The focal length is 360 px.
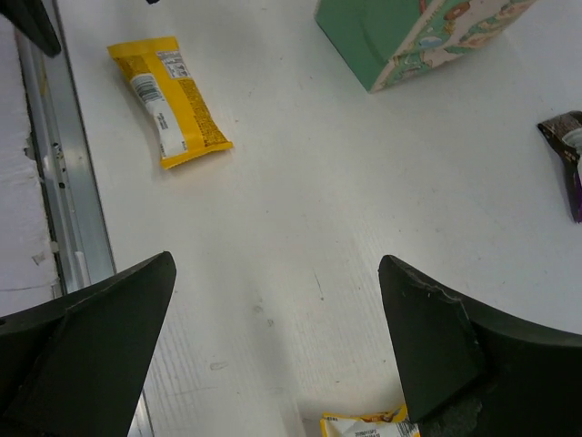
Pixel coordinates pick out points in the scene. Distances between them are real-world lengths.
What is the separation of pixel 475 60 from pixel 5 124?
1.590 feet

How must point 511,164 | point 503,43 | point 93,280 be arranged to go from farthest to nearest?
1. point 503,43
2. point 511,164
3. point 93,280

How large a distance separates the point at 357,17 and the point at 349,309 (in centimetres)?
26.8

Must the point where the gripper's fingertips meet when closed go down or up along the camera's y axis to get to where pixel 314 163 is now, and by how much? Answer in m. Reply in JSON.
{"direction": "up", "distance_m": 0.074}

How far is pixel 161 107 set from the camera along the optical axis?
0.309 meters

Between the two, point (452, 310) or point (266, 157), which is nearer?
point (452, 310)

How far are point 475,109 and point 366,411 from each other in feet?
1.074

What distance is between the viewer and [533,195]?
366 millimetres

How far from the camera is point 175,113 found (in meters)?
0.311

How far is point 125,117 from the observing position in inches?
12.92

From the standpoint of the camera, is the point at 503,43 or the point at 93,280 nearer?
the point at 93,280

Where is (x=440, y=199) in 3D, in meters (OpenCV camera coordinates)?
(0.147, -0.024, 0.348)

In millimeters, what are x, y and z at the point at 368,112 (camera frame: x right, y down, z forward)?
(80, -115, 367)

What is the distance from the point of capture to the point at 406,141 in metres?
0.363

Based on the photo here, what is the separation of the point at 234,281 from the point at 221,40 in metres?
0.250

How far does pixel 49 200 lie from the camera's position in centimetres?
29.9

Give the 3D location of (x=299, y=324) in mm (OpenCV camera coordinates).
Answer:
(7, 83, 295)

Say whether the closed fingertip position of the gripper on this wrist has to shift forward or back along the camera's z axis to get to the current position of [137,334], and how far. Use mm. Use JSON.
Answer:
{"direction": "back", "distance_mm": 34}

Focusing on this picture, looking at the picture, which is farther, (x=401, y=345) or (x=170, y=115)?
(x=170, y=115)

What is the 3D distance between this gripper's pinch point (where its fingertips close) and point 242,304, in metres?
0.157

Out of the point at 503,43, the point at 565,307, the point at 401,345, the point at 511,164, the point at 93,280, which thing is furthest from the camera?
the point at 503,43

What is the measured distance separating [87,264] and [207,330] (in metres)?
0.112

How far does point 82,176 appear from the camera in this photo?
12.21 inches

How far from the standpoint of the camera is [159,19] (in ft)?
1.199

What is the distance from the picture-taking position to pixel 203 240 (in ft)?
1.000

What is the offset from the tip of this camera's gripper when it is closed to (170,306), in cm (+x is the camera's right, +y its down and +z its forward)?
(-9.1, 5.0, 13.6)

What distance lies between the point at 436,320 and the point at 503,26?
0.394 meters
